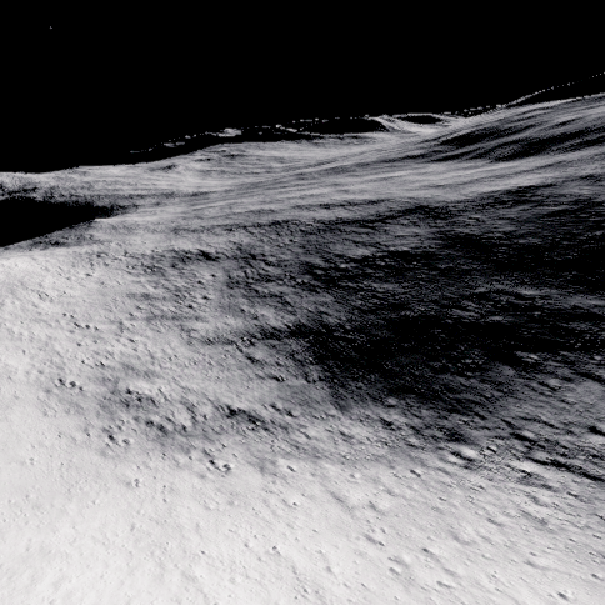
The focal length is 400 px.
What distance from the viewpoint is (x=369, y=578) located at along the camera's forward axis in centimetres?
1872

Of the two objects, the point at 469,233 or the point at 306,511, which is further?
the point at 469,233

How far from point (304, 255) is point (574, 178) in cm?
5266

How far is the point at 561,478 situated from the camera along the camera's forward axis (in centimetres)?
2529

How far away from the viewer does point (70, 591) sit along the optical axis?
1681 centimetres

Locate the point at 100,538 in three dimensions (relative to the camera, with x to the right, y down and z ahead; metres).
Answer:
(-10.58, 12.32, 20.47)

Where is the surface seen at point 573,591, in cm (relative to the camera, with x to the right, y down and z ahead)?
(1168, 1257, 1810)

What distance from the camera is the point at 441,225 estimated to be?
68135 millimetres

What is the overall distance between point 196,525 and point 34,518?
880cm

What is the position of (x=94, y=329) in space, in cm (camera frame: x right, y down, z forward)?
(-2322, 303, 4334)

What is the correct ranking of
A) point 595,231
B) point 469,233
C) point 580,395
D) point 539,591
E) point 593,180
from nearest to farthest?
point 539,591 < point 580,395 < point 595,231 < point 469,233 < point 593,180

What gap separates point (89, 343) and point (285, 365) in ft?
67.3

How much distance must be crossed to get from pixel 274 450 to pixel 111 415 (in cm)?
1337

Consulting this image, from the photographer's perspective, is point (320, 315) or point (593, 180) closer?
point (320, 315)

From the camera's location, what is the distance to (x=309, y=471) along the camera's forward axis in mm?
27990

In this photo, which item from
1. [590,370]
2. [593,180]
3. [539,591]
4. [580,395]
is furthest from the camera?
[593,180]

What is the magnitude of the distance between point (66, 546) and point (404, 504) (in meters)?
18.5

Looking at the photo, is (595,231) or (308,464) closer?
(308,464)

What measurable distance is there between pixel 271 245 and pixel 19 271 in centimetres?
3882

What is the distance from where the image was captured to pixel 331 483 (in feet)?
87.5

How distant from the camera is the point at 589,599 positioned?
58.0ft

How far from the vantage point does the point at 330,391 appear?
1473 inches

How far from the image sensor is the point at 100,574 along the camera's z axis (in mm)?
18112
